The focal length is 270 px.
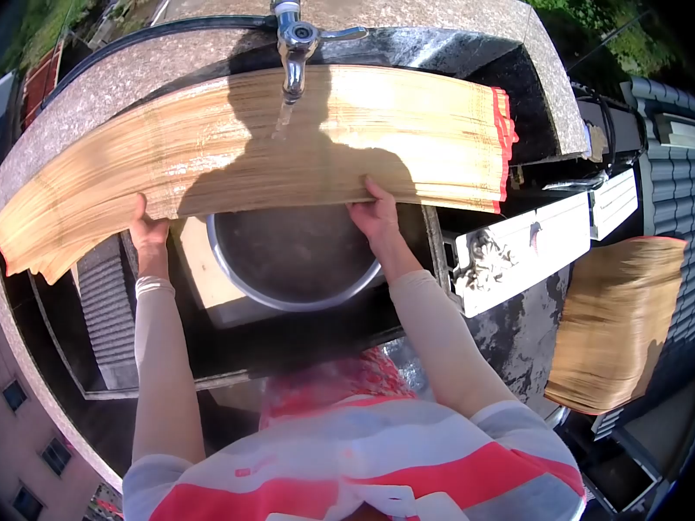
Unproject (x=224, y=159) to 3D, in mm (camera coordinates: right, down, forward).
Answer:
(-208, -173, 400)

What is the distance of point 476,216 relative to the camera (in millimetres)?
1825

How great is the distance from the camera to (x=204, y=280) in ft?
1.939

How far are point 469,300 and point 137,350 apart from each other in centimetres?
76.8

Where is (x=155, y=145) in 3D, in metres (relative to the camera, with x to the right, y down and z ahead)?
(-0.331, -0.205, 0.347)

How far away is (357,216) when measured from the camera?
477 mm

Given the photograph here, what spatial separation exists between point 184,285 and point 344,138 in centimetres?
51.0

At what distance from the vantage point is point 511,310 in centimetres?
142.2

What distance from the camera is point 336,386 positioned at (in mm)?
489

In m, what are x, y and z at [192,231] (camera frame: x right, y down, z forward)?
(-0.368, -0.070, 0.559)

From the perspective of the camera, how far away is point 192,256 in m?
0.572

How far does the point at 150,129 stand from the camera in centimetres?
32.7

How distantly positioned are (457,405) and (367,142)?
16.39 inches

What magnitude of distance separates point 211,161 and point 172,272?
1.130 ft

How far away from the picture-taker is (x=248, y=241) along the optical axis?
1.685 ft

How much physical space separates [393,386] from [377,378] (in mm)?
39

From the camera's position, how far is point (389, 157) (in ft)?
1.469

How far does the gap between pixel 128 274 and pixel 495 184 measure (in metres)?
0.814
